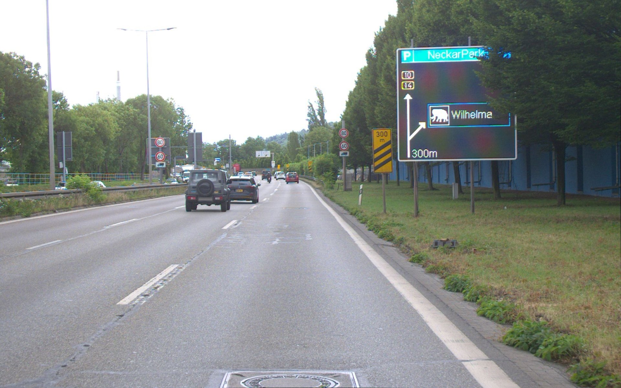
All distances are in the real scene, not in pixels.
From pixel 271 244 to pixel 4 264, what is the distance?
6868 mm

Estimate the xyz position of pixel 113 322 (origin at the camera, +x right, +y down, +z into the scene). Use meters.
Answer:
(-1.97, 1.34, 11.24)

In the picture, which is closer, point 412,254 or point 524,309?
point 524,309

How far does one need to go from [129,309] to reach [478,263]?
6939 millimetres

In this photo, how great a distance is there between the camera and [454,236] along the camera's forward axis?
23.6 metres

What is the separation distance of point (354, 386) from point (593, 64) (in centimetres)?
2031

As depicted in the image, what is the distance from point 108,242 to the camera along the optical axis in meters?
23.8

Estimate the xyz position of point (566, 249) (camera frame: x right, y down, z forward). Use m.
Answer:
(4.54, 1.04, 19.52)

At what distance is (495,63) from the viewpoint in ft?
96.1

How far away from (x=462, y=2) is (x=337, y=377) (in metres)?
32.8

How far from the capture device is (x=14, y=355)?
9.17 m

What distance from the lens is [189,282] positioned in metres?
15.6

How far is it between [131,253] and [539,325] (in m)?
12.0

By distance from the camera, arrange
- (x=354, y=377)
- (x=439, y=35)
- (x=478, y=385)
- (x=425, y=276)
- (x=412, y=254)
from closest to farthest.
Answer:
(x=478, y=385), (x=354, y=377), (x=425, y=276), (x=412, y=254), (x=439, y=35)

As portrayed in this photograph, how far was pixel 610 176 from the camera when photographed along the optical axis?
54.4m

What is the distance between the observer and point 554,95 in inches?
1116

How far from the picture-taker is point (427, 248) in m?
21.3

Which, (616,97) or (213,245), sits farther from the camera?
(616,97)

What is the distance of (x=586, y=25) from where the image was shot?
28.9 meters

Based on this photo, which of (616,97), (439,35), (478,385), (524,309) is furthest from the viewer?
(439,35)

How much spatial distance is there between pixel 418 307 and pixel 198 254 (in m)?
8.27

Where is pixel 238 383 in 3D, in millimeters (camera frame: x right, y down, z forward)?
(-516, 1410, 8122)

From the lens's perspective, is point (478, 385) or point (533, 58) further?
point (533, 58)
